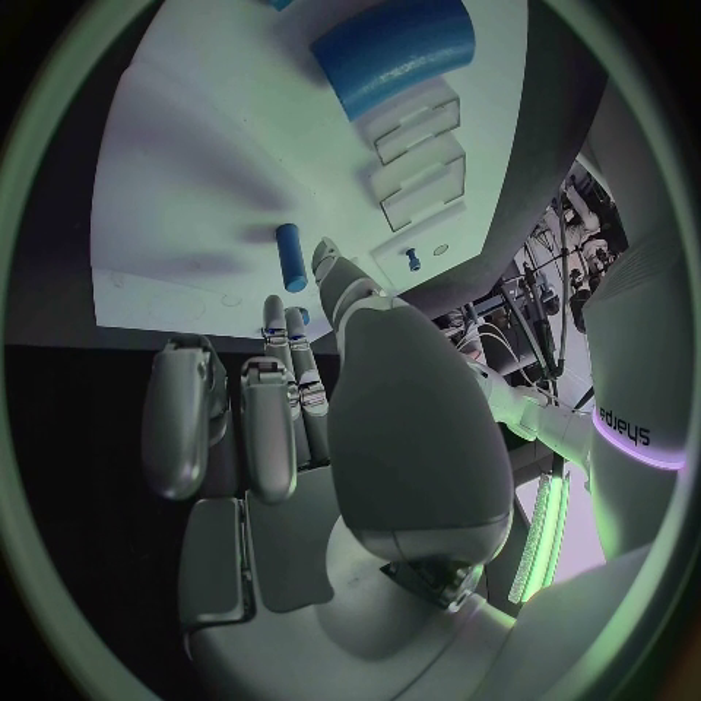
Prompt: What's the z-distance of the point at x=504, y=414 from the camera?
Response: 37.2 cm

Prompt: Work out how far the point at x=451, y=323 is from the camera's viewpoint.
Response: 162.8 cm

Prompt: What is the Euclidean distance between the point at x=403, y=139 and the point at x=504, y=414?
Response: 50.2 cm

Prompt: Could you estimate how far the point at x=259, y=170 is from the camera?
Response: 8.9 cm

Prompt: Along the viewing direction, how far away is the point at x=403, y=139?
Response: 8.5 cm

